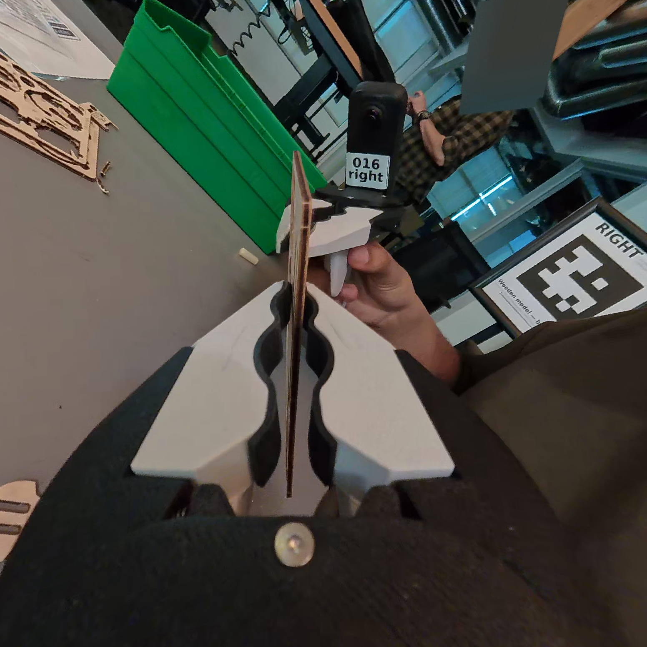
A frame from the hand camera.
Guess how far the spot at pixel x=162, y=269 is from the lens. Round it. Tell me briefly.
The spot at pixel x=162, y=269 sits about 0.27 m away.

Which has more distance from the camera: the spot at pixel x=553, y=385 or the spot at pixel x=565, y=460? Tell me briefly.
The spot at pixel x=553, y=385 is the farther one.

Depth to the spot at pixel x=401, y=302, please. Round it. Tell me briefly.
Approximately 0.32 m.

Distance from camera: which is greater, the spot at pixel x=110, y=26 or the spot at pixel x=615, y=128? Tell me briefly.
The farther one is the spot at pixel x=615, y=128.

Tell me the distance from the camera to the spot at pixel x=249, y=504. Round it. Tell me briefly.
Estimated at 0.21 m.

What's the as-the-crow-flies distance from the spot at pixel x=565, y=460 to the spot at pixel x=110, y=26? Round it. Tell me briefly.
Looks like 3.41 m.

